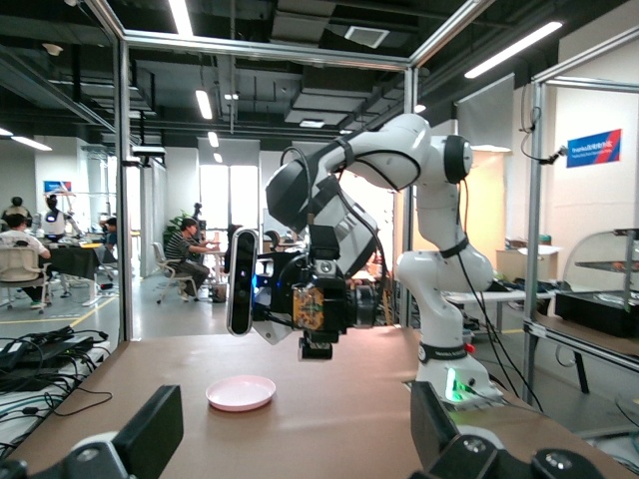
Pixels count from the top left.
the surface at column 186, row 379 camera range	115.2 centimeters.
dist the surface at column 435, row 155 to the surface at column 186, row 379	94.1 centimeters.
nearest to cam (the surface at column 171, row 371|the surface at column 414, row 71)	The surface at column 171, row 371.
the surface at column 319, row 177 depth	60.2 centimeters.
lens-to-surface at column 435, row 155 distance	81.7 centimeters.
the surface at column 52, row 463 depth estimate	74.9 centimeters.
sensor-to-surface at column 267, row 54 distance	154.5 centimeters.
